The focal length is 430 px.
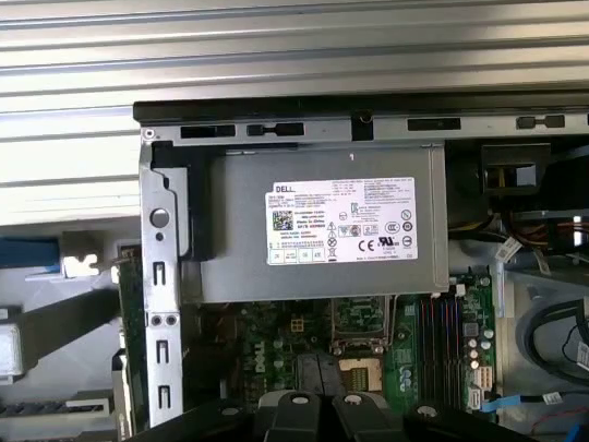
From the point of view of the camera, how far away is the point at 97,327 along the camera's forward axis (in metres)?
0.349

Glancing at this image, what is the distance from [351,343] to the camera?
0.360 m

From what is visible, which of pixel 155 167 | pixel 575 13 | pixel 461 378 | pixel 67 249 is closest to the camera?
pixel 155 167

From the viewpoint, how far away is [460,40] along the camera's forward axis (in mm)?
382

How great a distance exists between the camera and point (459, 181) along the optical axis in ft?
1.245

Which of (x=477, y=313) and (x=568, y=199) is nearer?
(x=568, y=199)

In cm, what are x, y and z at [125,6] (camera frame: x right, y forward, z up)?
(-14.7, 37.7, 18.7)

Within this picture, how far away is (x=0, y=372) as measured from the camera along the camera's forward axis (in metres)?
0.230

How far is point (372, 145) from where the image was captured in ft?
0.731

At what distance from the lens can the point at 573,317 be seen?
1.250ft

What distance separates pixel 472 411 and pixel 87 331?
1.077 ft

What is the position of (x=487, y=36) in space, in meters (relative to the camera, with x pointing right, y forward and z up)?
(0.169, 0.383, 0.162)

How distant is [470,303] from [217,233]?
0.249m

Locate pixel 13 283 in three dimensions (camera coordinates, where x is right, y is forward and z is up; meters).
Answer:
(-0.242, 0.362, -0.053)

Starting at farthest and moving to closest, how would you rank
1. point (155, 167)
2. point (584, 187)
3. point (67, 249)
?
point (67, 249)
point (584, 187)
point (155, 167)

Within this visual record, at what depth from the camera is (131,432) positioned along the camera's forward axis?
29.3 centimetres

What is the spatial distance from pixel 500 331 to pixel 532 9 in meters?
0.285

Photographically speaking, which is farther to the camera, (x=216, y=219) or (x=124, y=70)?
(x=124, y=70)

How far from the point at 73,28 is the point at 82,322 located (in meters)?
0.253

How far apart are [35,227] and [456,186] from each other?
14.58 inches

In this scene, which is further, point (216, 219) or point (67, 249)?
point (67, 249)

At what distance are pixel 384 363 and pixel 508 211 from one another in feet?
0.526

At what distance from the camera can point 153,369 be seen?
0.205m
